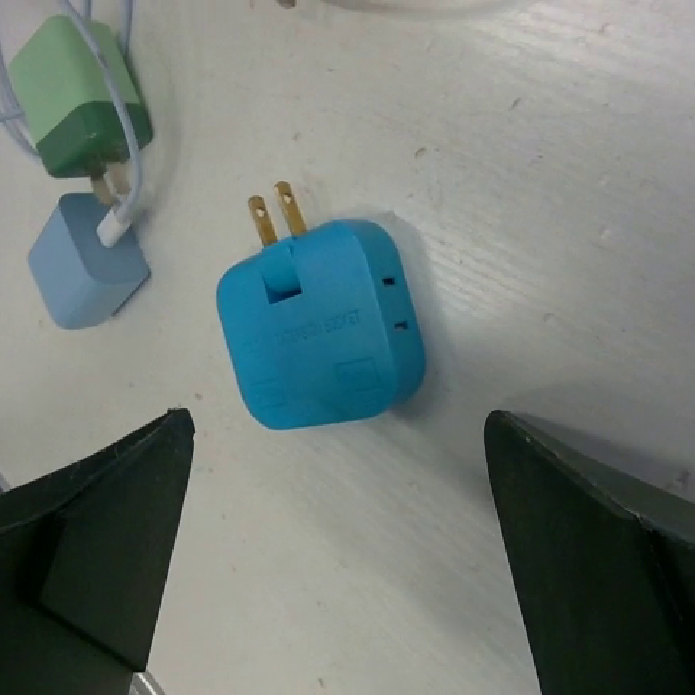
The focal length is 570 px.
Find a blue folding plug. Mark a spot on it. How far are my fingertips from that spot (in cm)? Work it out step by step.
Where the fingertips would meet: pixel (337, 425), depth: about 14.9 cm
Blue folding plug: pixel (317, 314), depth: about 15.9 cm
Forward = object depth - fingertip depth = 15.9 - 14.9 = 1.0 cm
Right of the fingertips: about -0.6 cm
Down from the fingertips: about -2.9 cm
Total distance = sqrt(forward^2 + right^2 + down^2) = sqrt(1.0^2 + (-0.6)^2 + (-2.9)^2) = 3.1 cm
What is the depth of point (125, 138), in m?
0.198
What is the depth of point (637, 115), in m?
0.117
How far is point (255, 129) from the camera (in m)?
0.184
